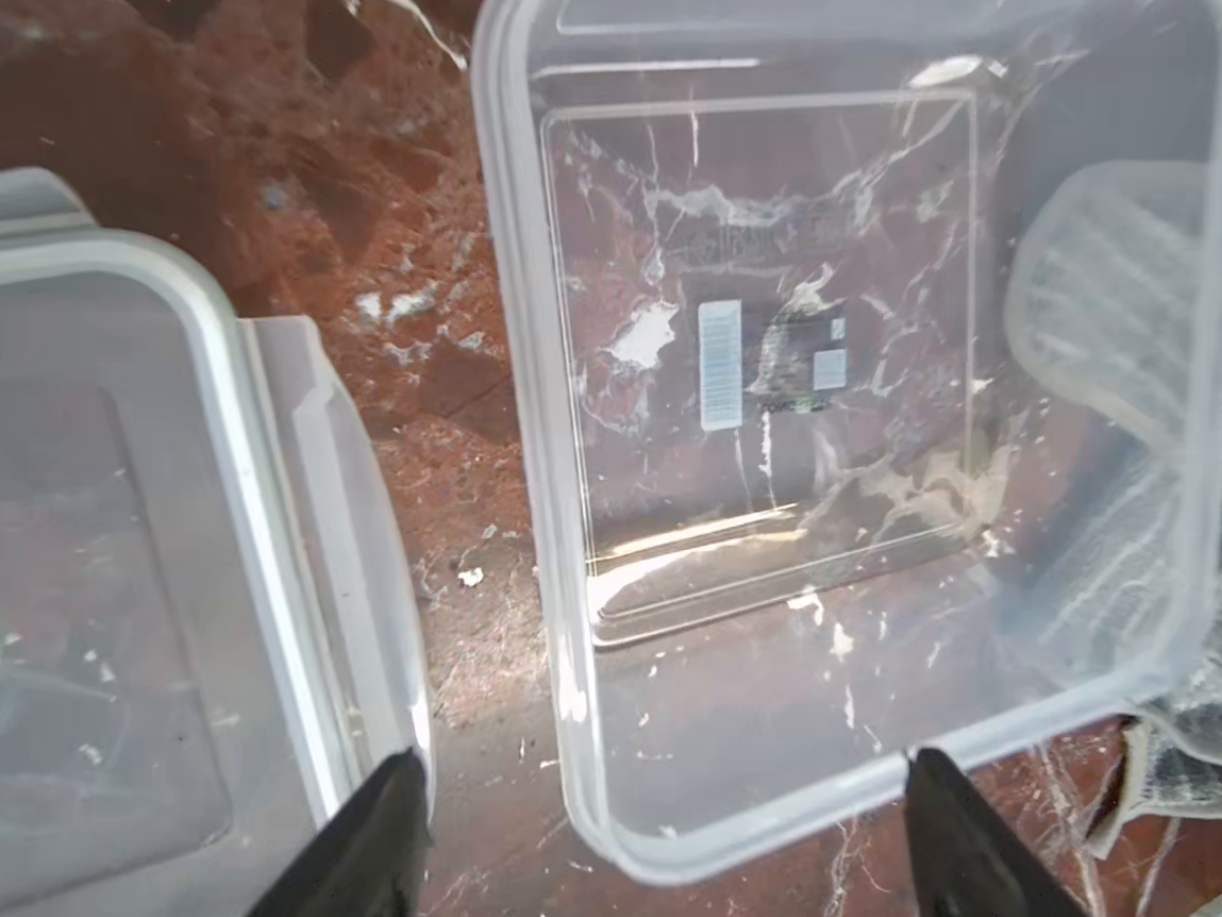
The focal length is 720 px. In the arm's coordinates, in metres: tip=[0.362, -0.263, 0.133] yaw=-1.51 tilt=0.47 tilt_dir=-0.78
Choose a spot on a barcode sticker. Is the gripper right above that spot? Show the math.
Barcode sticker: pixel (721, 395)
Going straight down, the gripper lands at: (527, 517)
Offset right in the image ≈ 0.057 m
Offset up in the image ≈ 0.030 m
Image right, in the arm's axes = (cos(yaw), sin(yaw)) = (cos(-1.51), sin(-1.51)) = (0.061, -0.998)
Image up, in the arm's axes = (-sin(yaw), cos(yaw)) = (0.998, 0.061)
Move = offset right × image right + offset up × image up = 0.057 × (0.061, -0.998) + 0.030 × (0.998, 0.061) = (0.033, -0.055) m
New position = tip + move = (0.362, -0.263) + (0.033, -0.055) = (0.395, -0.318) m
Length of the move = √(0.033² + (-0.055)²) = 0.064 m
Lined up (within 0.02 m)? 0.064 ≥ 0.02, so no
